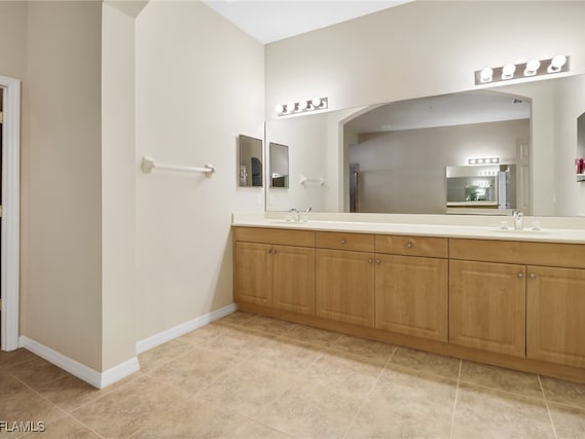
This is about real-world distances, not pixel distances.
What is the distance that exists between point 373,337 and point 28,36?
3275 millimetres

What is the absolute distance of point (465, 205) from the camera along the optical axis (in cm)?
261

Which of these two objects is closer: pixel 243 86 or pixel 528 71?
pixel 528 71

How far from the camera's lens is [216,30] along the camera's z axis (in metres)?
2.97

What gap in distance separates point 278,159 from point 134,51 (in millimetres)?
1693

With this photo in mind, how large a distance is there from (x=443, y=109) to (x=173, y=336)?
2.80 m

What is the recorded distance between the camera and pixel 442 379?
1.91m

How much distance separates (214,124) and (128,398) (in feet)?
6.98

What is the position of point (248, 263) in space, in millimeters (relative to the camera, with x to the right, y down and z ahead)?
(-403, 407, 3072)

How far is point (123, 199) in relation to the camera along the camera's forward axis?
200 cm

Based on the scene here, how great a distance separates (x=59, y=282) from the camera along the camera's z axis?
2.17m

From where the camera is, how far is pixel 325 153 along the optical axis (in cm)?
324

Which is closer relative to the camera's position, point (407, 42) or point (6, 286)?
point (6, 286)

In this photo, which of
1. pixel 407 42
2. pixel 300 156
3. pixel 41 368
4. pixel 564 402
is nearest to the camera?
pixel 564 402

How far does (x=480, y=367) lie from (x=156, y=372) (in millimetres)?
2009

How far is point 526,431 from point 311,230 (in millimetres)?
1754

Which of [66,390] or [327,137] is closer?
[66,390]

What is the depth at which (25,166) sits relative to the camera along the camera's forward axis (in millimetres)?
2386

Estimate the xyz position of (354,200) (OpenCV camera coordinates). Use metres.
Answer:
(0.58, -0.17, 3.08)

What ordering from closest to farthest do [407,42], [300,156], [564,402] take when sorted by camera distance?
[564,402] < [407,42] < [300,156]

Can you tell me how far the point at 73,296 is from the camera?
2.07 m

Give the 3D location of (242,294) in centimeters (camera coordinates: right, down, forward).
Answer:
(-47, 70, 311)

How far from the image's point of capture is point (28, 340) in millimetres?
2410
